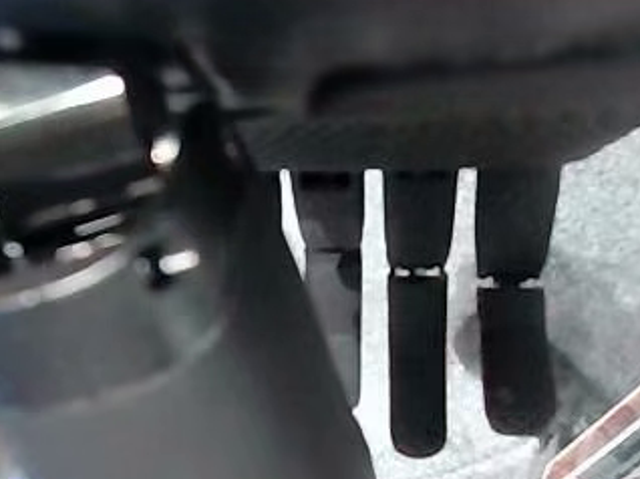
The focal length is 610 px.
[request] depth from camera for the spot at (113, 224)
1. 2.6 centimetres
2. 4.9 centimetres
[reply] 2.
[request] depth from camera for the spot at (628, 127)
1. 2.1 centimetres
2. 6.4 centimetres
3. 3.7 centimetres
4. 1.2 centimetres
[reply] 2.
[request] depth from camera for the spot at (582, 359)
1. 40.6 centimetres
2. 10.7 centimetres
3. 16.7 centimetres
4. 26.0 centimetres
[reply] 3.
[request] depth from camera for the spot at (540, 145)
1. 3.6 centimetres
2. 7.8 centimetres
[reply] 2.
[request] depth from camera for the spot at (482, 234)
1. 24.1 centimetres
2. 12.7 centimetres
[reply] 2.
